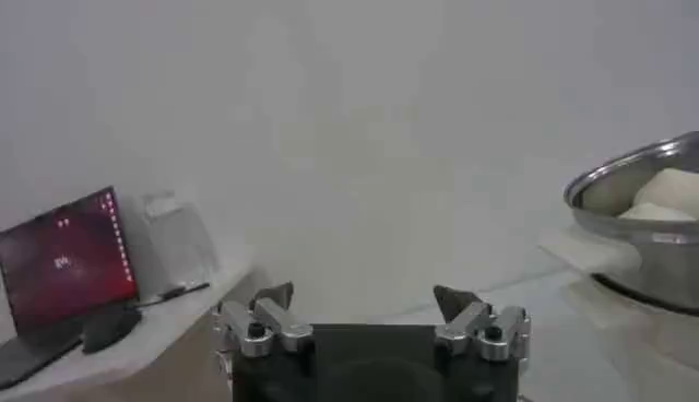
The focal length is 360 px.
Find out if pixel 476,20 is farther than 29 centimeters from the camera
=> Yes.
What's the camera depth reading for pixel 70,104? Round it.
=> 78 centimeters.
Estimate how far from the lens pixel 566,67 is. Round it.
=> 60 centimeters.
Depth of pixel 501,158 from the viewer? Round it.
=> 65 centimeters.
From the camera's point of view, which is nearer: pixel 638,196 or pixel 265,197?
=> Pixel 638,196.
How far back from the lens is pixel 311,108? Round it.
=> 69 centimeters.
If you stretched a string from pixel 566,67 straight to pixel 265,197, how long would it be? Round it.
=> 60 centimeters.
